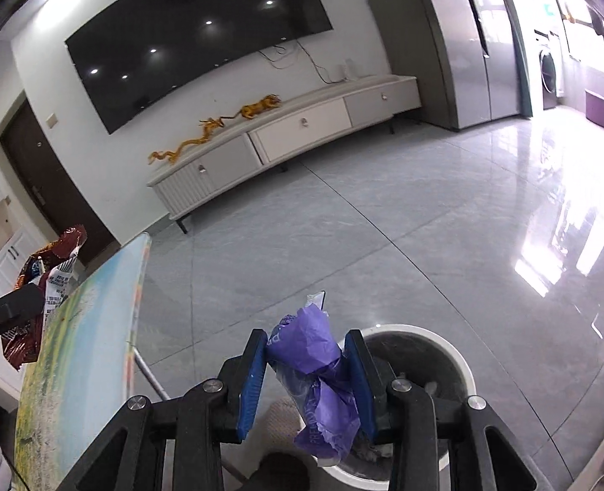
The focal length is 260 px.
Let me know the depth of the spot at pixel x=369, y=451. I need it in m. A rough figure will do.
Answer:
0.4 meters
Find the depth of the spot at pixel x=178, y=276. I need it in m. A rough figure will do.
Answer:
1.2 meters
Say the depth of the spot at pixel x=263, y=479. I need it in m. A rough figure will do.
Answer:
0.3 meters
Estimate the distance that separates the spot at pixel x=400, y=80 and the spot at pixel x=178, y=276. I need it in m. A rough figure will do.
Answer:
1.8 meters
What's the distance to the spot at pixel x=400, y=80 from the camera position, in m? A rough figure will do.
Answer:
1.4 meters
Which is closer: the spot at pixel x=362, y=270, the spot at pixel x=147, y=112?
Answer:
the spot at pixel x=362, y=270
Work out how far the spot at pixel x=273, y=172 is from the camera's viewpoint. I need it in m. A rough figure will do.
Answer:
1.7 meters
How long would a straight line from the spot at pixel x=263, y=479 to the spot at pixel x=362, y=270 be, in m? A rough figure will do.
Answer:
0.7 meters
